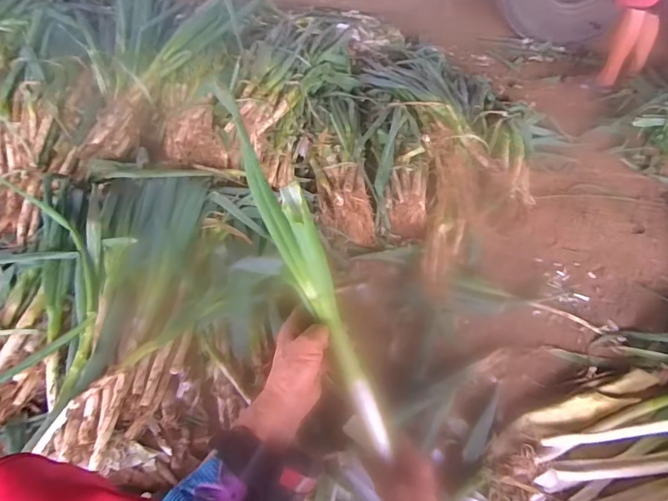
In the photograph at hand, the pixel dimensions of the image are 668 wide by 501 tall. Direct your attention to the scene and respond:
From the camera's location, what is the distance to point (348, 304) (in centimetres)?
119.2

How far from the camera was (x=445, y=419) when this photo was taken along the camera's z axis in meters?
0.986

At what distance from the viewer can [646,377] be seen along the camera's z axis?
1.100 meters

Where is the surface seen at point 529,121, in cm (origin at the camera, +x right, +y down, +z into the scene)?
(92.5, -61.1, 201.5)

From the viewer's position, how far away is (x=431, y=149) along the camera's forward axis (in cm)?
170.7

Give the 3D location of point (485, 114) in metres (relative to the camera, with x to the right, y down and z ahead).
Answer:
(0.714, -0.636, 1.996)

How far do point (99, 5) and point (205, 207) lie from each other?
1816 mm

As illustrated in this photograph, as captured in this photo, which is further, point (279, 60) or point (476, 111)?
point (476, 111)

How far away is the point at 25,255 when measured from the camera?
111.3 centimetres

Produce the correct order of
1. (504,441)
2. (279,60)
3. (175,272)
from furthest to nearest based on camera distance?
(279,60) → (175,272) → (504,441)

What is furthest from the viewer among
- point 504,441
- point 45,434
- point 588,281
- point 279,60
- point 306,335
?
point 279,60

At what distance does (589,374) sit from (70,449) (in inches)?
47.83

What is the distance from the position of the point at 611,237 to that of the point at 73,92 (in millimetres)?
2197

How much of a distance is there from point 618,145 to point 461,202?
109.9 centimetres

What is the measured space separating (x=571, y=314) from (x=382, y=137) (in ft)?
3.051

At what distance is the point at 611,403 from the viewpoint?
1.043 m

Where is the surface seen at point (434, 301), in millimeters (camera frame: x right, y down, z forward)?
(314, 158, 1323)

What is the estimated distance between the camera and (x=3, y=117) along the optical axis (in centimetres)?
163.3

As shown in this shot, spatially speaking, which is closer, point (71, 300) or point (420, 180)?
point (71, 300)

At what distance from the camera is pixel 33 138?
5.208 ft

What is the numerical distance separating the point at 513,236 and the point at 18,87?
6.698 ft

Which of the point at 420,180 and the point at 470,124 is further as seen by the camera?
the point at 470,124

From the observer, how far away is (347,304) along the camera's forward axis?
3.918 ft
